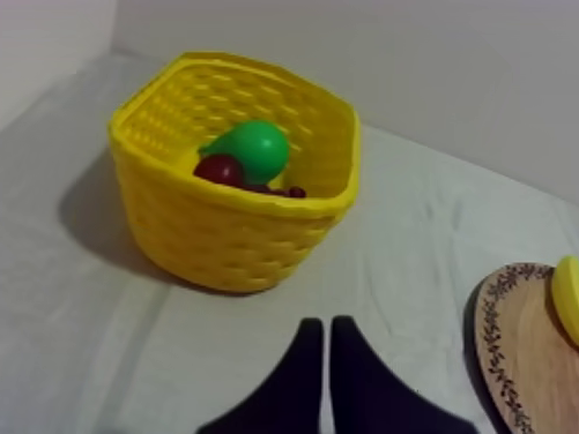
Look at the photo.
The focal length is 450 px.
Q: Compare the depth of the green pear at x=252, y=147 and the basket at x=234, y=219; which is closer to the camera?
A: basket
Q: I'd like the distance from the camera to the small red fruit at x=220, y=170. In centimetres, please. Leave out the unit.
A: 38.0
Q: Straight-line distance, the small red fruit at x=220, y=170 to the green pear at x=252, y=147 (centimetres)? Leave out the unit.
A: 5.1
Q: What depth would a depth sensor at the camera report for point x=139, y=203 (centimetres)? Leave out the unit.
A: 28.9
